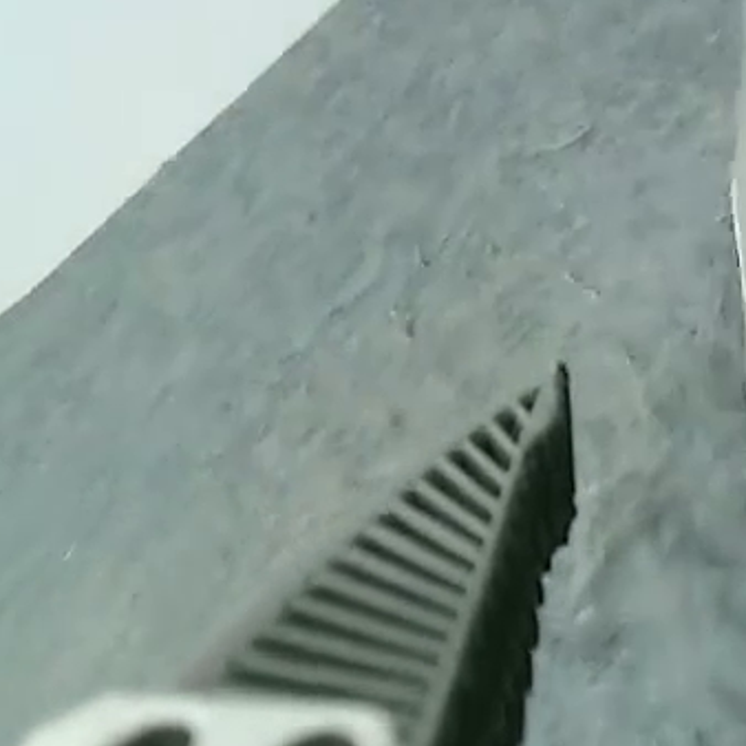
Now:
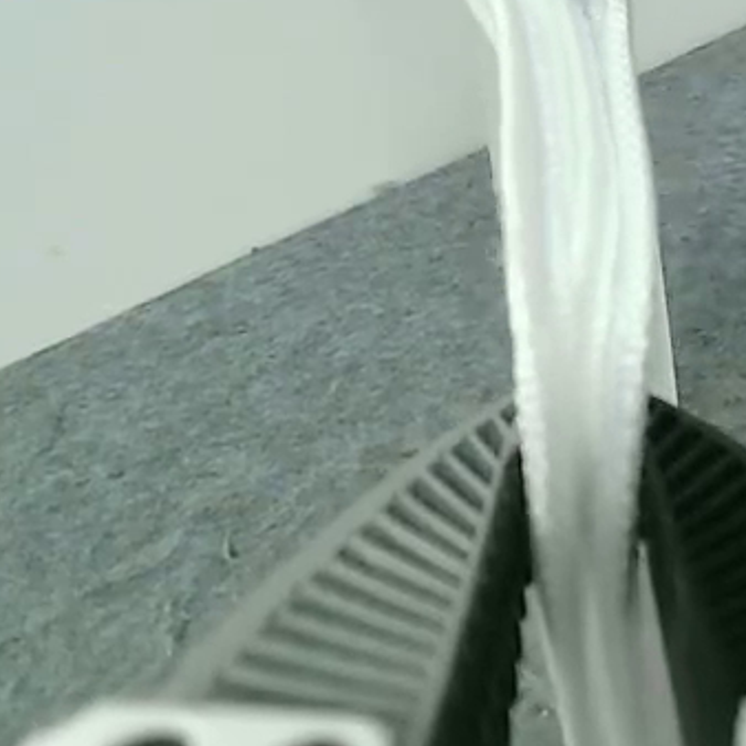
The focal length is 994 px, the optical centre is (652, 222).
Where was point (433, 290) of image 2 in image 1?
[564, 41]
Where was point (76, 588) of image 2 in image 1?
[368, 314]
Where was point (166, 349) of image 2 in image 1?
[370, 129]
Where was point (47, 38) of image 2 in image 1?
out of view
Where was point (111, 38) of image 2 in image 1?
out of view
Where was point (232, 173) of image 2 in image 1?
out of view
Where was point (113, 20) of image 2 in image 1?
out of view
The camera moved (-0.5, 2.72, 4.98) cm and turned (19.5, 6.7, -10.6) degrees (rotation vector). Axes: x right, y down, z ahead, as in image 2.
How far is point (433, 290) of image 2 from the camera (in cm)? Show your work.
Match in image 1: (564, 41)
Lens distortion: small
Corrected for the turn = (564, 41) rotated by (-19.5, -6.7, 10.6) degrees = (449, 357)
Shift in y = 357 - 290 = 67 px
Pixels from centre = 357 - 222 = 135 px
Depth = (focal length · move down - pixels from centre · move ahead) / shift = (994 · 2.72 - 135 · 4.98) / 67 = (2703.68 - 672.3) / 67 = 2031.38 / 67 = 30.3 cm
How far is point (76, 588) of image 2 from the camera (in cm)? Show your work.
Match in image 1: (368, 314)
Lens distortion: small
Corrected for the turn = (368, 314) rotated by (-19.5, -6.7, 10.6) degrees = (157, 616)
Shift in x = 157 - 76 = 81 px
Pixels from centre = 157 - 652 = -495 px
Depth = (focal length · move right - pixels from centre · move ahead) / shift = (994 · (-0.5) - (-495) · 4.98) / 81 = (-497 - (-2465.1)) / 81 = 1968.1 / 81 = 24.3 cm
